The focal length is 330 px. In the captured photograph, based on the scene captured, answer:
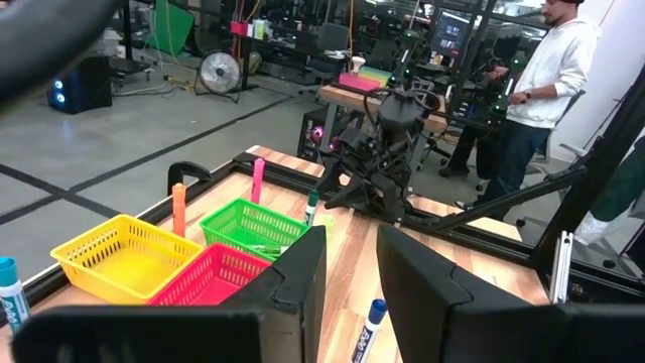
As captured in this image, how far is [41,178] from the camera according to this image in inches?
79.04

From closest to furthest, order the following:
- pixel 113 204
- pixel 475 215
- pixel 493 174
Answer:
pixel 475 215
pixel 113 204
pixel 493 174

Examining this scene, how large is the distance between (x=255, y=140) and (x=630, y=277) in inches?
114.08

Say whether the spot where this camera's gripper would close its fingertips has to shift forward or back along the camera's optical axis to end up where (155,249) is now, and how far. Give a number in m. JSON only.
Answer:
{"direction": "forward", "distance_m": 0.387}

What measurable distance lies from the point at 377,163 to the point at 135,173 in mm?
2205

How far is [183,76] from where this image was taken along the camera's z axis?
4.514 metres

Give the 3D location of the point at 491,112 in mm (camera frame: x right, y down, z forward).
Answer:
(1077, -466, 2096)

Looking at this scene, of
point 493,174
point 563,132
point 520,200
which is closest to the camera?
point 520,200

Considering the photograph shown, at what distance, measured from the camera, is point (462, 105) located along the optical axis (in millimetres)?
2214

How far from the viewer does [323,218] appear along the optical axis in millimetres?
703

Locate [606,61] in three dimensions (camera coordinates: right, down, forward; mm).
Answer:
(2833, -1243, 3246)

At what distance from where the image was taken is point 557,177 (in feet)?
1.989

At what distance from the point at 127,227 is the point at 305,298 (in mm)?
531

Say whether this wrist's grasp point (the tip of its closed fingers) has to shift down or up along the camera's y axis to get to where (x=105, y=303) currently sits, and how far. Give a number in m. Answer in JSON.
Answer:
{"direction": "down", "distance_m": 0.134}

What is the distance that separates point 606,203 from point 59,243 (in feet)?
9.928

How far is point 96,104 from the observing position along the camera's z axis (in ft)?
10.168

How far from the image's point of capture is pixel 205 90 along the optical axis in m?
4.266

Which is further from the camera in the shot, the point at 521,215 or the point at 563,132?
the point at 563,132

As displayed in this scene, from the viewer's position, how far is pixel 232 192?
2.398ft

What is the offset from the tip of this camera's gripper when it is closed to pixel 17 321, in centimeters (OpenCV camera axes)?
(-32.9, 12.3, 22.7)

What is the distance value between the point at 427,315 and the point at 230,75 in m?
4.382

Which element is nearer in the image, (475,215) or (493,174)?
(475,215)

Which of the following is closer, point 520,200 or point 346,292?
point 346,292

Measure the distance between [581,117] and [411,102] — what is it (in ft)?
12.906

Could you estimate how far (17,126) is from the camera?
2.536 meters

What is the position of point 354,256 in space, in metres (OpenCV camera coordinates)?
(0.056, 0.135, 0.615)

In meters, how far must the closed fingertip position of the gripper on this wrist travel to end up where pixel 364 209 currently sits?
0.643
